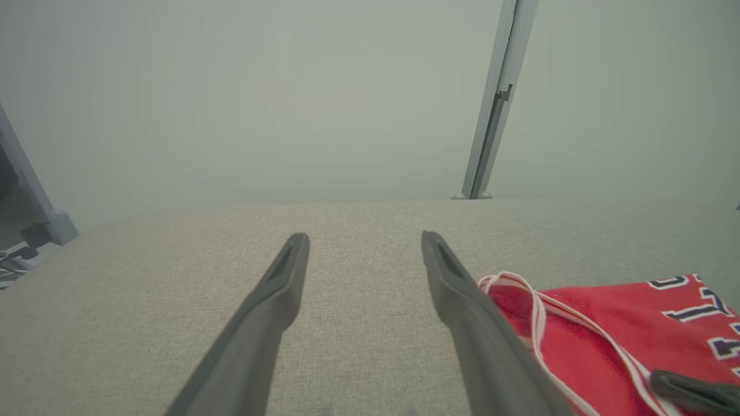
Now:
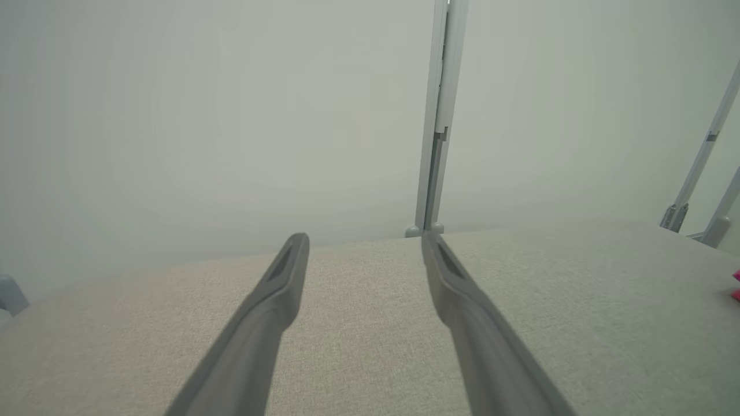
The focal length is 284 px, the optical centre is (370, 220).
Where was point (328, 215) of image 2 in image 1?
[373, 173]
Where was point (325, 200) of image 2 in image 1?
[371, 157]
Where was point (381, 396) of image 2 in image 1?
[455, 343]
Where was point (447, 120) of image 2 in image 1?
[512, 78]
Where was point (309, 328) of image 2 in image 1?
[370, 270]
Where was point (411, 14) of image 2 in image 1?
out of view
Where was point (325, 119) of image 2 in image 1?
[381, 68]
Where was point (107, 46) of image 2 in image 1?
out of view
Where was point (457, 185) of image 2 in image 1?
[512, 152]
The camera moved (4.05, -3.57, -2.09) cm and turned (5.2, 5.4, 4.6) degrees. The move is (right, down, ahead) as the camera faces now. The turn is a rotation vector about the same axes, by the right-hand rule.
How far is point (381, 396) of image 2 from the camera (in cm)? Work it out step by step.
Same point in image 1: (455, 343)
Lens distortion: small
Corrected for the turn = (455, 343) rotated by (-5.2, -5.4, -4.6) degrees = (440, 365)
Shift in x = 440 - 381 = 59 px
Pixels from centre = 440 - 370 = 70 px
Depth = (focal length * move right - pixels from centre * move ahead) / shift = (284 * 4.05 - 70 * (-2.09)) / 59 = (1150.2 - (-146.3)) / 59 = 1296.5 / 59 = 22.0 cm
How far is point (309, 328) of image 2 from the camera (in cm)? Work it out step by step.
Same point in image 1: (370, 270)
Lens distortion: small
Corrected for the turn = (370, 270) rotated by (-5.2, -5.4, -4.6) degrees = (348, 298)
Shift in x = 348 - 309 = 39 px
Pixels from centre = 348 - 370 = -22 px
Depth = (focal length * move right - pixels from centre * move ahead) / shift = (284 * 4.05 - (-22) * (-2.09)) / 39 = (1150.2 - 45.98) / 39 = 1104.22 / 39 = 28.3 cm
